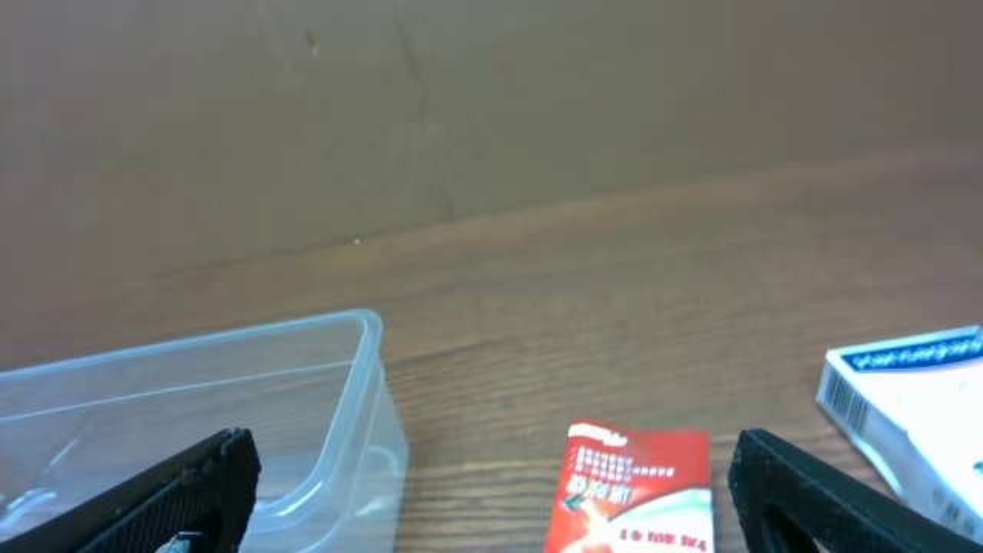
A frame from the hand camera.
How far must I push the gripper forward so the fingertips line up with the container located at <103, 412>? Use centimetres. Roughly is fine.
around 20 cm
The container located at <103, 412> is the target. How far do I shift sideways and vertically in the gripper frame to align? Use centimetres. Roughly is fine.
left by 27 cm, then down by 16 cm
